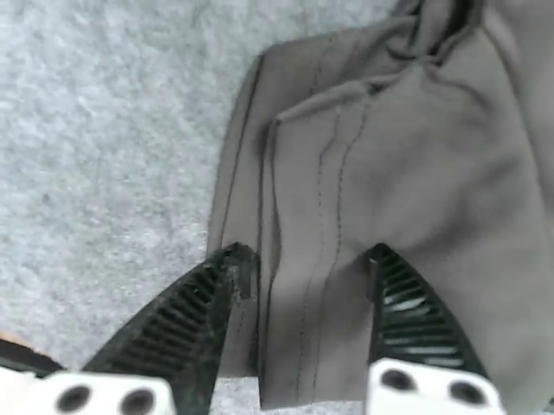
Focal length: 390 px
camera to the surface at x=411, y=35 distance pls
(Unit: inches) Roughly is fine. 3 inches
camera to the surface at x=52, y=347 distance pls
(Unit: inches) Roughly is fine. 6 inches
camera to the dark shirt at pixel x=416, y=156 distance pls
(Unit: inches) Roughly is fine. 4 inches
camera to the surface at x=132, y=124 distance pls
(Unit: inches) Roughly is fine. 4 inches
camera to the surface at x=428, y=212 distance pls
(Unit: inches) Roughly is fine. 4 inches
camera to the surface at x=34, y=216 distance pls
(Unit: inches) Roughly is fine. 5 inches
